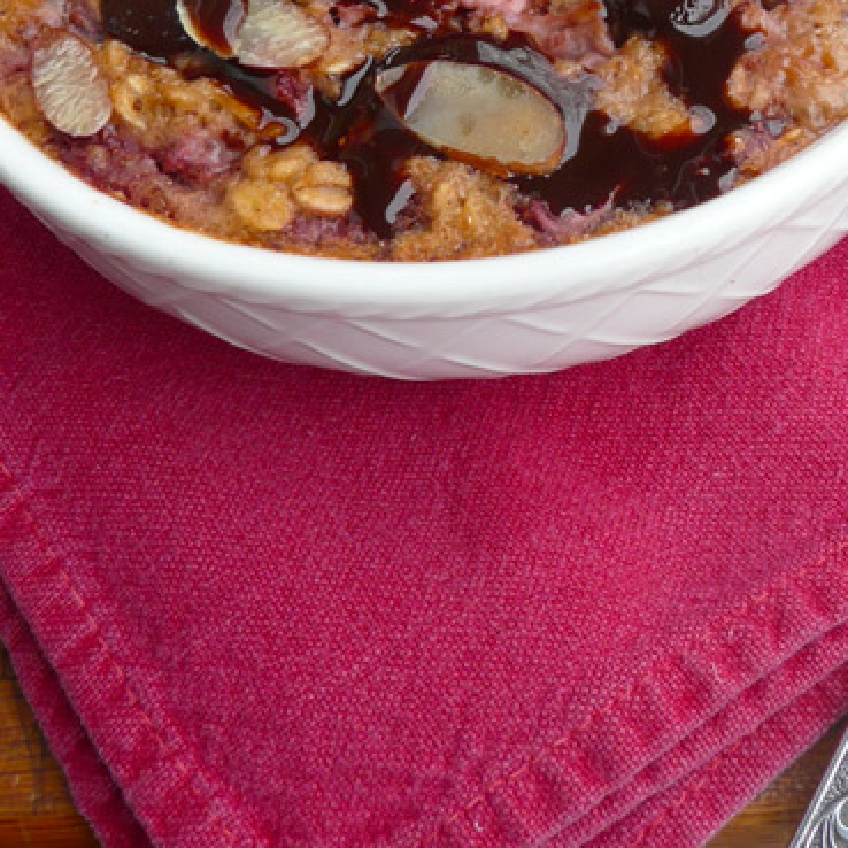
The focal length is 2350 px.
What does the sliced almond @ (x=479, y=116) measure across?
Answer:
0.9 cm
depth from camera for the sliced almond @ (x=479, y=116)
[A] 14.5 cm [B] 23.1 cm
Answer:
B
